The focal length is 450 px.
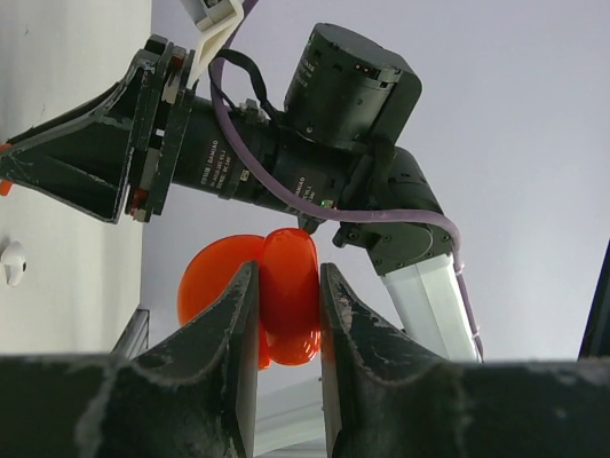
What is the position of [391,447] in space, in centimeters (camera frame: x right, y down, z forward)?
(0.7, 1.7, 3.6)

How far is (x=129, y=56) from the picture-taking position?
1.796 feet

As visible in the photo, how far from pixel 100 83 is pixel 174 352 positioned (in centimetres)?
44.9

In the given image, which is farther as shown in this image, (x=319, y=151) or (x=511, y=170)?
(x=511, y=170)

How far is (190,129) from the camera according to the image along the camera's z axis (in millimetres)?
251

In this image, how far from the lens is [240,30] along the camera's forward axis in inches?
28.27

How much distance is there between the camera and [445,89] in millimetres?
782

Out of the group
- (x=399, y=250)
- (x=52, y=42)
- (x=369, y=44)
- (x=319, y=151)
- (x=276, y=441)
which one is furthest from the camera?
(x=276, y=441)

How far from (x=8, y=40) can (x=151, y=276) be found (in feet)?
1.919

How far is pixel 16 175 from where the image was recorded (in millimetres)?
253

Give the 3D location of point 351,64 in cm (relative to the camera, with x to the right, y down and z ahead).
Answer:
(2.5, -8.6, 23.1)

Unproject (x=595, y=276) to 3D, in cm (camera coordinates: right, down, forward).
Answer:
(59.0, 9.6, 91.2)

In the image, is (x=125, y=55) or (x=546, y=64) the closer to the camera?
(x=125, y=55)

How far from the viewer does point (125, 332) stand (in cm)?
68.7

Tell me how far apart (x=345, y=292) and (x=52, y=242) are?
33.2 cm

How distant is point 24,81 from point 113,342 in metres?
0.412

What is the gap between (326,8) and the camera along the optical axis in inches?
28.54

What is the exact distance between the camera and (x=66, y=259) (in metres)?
0.401

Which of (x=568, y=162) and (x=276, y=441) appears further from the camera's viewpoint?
(x=568, y=162)

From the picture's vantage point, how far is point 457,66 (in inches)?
30.51

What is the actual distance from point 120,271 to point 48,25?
0.362 m

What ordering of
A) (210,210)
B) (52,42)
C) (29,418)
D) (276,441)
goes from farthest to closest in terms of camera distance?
(210,210) → (276,441) → (52,42) → (29,418)

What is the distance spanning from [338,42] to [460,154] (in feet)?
2.104
